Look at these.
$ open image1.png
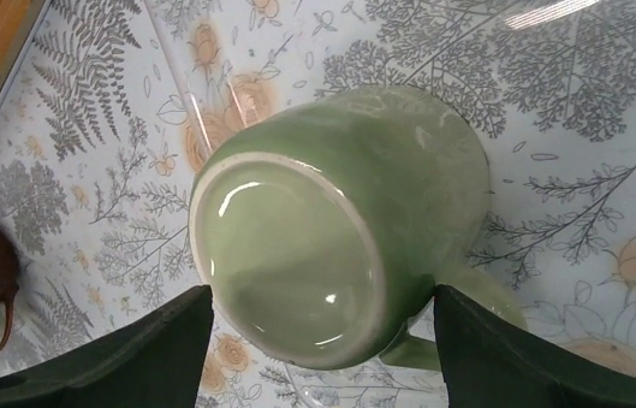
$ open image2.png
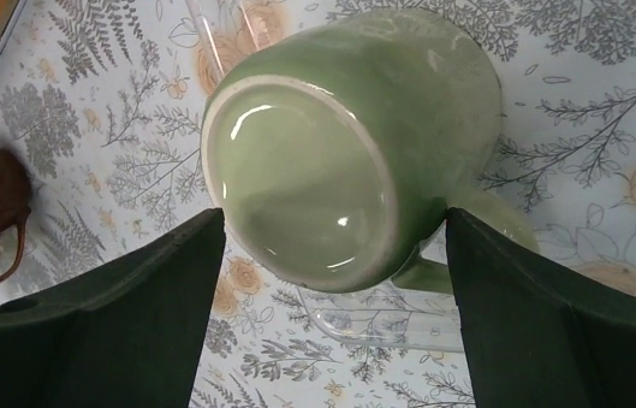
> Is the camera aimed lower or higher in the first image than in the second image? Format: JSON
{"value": "higher"}
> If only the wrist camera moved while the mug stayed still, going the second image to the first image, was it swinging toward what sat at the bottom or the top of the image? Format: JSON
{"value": "the top"}
